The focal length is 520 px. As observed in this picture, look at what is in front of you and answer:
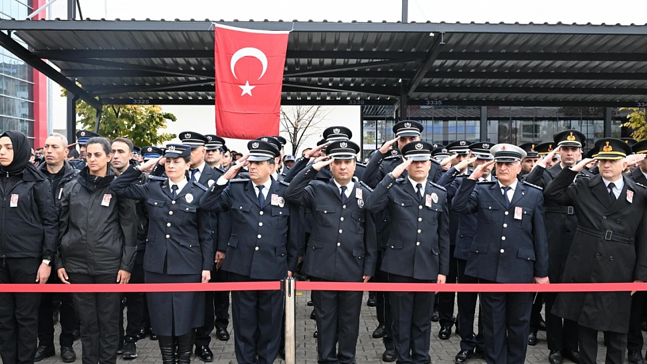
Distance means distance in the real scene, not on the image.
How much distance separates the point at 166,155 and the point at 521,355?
3.88 m

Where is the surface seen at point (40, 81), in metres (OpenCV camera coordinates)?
(-23.61, -8.41, 43.47)

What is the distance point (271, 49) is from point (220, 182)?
3.39 meters

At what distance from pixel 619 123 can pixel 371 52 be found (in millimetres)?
20447

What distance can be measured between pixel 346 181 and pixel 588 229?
7.81ft

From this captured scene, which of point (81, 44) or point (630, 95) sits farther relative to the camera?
point (630, 95)

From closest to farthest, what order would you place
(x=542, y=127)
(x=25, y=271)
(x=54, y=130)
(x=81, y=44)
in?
(x=25, y=271) → (x=81, y=44) → (x=542, y=127) → (x=54, y=130)

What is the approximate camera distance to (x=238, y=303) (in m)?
5.02

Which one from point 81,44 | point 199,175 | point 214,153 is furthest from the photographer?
point 81,44

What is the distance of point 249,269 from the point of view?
16.5 ft

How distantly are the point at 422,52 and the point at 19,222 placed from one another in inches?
289

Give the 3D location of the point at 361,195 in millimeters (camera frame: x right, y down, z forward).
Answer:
(369, 130, 5039)

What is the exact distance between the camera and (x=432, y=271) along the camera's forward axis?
16.4ft

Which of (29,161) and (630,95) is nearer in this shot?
(29,161)

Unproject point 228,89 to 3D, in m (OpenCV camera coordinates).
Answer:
(-1.34, -1.31, 7.39)

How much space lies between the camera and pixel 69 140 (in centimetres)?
1191

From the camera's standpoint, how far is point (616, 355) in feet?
16.1

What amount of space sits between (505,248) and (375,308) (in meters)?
3.08

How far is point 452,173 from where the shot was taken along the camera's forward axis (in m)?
5.85

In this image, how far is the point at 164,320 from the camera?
4.71 meters

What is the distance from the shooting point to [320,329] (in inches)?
193

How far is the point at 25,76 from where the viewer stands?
136ft

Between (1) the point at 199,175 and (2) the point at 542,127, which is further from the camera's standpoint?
(2) the point at 542,127
